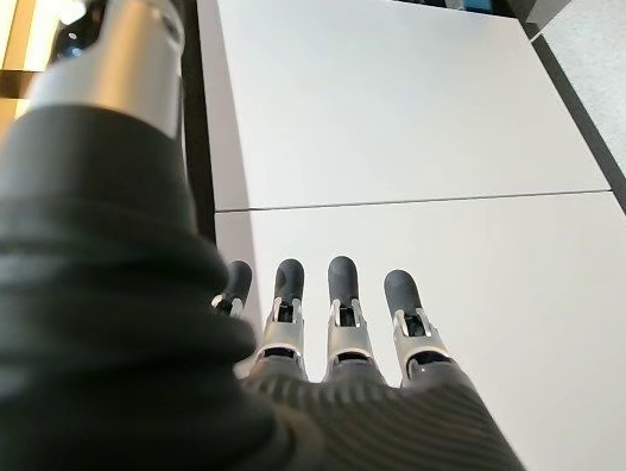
Input: Compute the depth of the cabinet doors seen at (400, 112) in camera coordinates. Use centimetres. Digits only.
Output: 56.2
Input: Compute the depth of point (428, 277) in camera coordinates. Use centimetres. Digits only.
Output: 46.9
Input: Compute the depth of point (226, 10) in camera coordinates. Use centimetres. Digits only.
Output: 53.7
Input: Compute the depth of point (590, 283) in camera coordinates. Use centimetres. Digits only.
Output: 53.9
Input: Compute the depth of point (520, 390) in camera coordinates. Use centimetres. Digits only.
Output: 44.8
Input: Compute the depth of point (378, 0) in camera coordinates. Use centimetres. Digits only.
Output: 64.4
